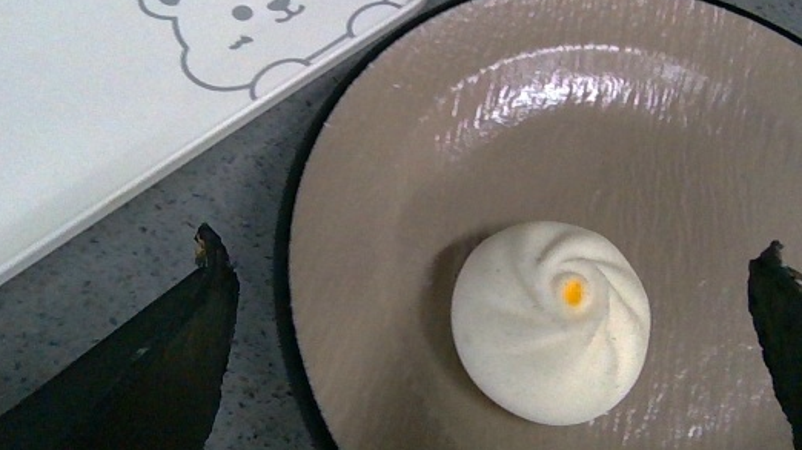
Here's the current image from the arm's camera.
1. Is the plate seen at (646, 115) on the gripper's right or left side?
right
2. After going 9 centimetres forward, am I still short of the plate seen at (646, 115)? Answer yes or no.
yes
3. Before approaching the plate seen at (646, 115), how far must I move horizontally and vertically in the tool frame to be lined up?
right 7.6 centimetres / down 4.0 centimetres
